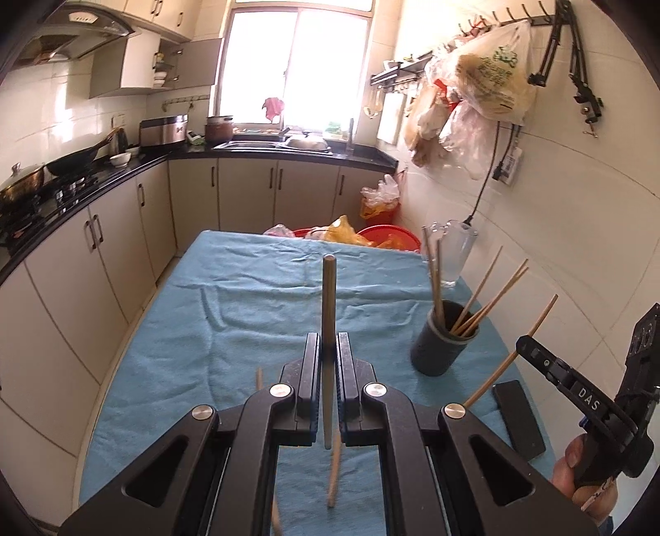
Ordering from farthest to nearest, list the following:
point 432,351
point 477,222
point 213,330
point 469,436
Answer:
1. point 477,222
2. point 213,330
3. point 432,351
4. point 469,436

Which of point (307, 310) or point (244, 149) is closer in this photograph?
point (307, 310)

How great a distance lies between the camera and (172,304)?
389 millimetres

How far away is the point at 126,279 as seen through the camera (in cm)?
99.8

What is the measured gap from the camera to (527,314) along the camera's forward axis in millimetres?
489

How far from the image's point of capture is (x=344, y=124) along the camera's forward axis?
69.00 inches

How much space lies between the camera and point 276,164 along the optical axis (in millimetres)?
1369

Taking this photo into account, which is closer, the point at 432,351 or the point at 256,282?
the point at 432,351

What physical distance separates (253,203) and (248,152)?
0.321 metres

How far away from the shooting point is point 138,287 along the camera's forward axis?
113.6 centimetres

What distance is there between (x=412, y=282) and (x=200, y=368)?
1.560ft

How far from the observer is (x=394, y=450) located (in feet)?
0.159

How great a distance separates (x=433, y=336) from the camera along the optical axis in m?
0.331

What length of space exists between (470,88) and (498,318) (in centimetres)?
63.3

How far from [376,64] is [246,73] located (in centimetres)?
101.2

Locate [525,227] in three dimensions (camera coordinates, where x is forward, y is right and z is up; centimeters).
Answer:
(51.0, 51.9, 12.5)

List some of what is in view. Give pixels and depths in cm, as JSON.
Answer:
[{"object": "jug", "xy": [456, 252], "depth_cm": 54.2}, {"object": "blue cloth", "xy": [248, 297], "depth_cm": 44.6}, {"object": "dark grey holder", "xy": [444, 342], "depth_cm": 32.0}]

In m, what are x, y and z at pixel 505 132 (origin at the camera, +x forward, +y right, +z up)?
(0.528, 0.527, 0.424)
